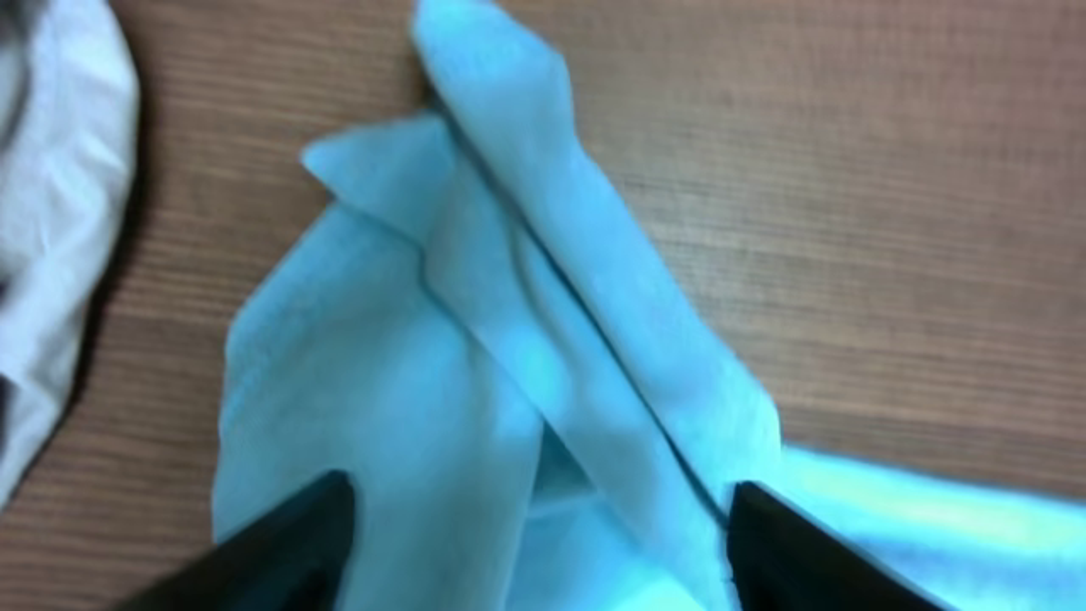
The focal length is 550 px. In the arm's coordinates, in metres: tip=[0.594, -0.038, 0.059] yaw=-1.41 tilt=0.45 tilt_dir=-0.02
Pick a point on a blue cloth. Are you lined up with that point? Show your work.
Blue cloth: at (477, 357)
Where the gripper would land: (526, 437)
Gap right in the image ~ -0.012 m
Gap up in the image ~ 0.020 m
Image right, in the arm's axes = (cos(yaw), sin(yaw)) = (cos(-1.41), sin(-1.41)) = (0.160, -0.987)
Image up, in the arm's axes = (-sin(yaw), cos(yaw)) = (0.987, 0.160)
Move = gap right * image right + gap up * image up = -0.012 * (0.160, -0.987) + 0.020 * (0.987, 0.160) = (0.018, 0.015) m
New position = tip + move = (0.594, -0.038) + (0.018, 0.015) = (0.612, -0.023) m
Distance to move = sqrt(0.018**2 + 0.015**2) = 0.023 m
Lined up (within 0.02 m)? 0.023 >= 0.02, so no
